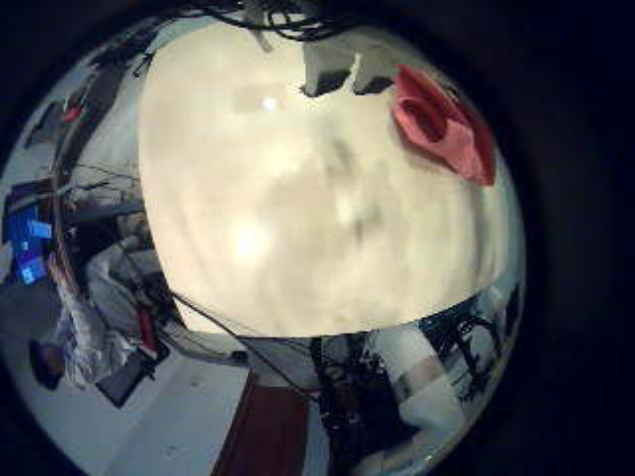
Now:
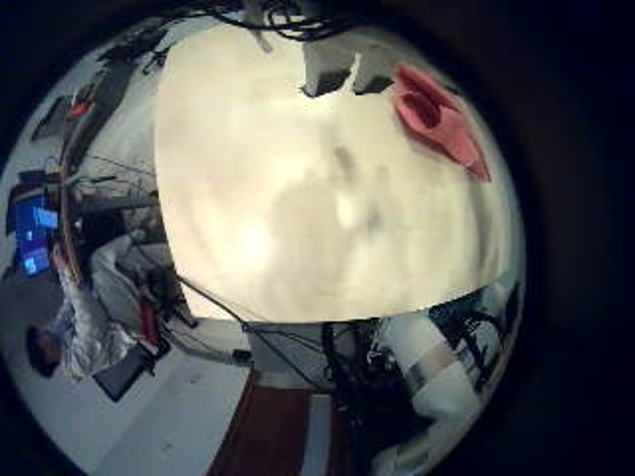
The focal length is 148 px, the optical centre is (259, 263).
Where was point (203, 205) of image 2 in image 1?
[190, 226]
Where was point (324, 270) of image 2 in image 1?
[312, 291]
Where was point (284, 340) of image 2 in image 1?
[278, 346]
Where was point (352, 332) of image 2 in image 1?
[344, 337]
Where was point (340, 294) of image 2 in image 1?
[328, 312]
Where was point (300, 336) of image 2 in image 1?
[294, 342]
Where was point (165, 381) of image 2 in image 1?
[166, 385]
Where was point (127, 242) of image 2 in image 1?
[120, 251]
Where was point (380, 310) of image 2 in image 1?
[368, 324]
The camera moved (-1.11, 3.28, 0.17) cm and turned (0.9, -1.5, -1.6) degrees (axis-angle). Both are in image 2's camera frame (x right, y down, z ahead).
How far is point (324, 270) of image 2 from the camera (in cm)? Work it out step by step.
Match in image 1: (312, 291)
Lens distortion: small
Without the rotation = (312, 291) rotated by (-0.9, 1.5, 1.6) degrees = (316, 295)
Disparity in y = 295 − 270 = 25 px
Pixels from centre = 295 − 263 = 32 px
Depth = (focal length × move down − pixels from centre × move ahead) / disparity = (148 × 3.28 − 32 × 0.17) / 25 = (485.44 − 5.44) / 25 = 480 / 25 = 19.2 cm
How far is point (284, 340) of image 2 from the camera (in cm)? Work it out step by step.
Match in image 1: (278, 346)
Lens distortion: too large to triangulate
Estimated depth ≈ 46.0 cm
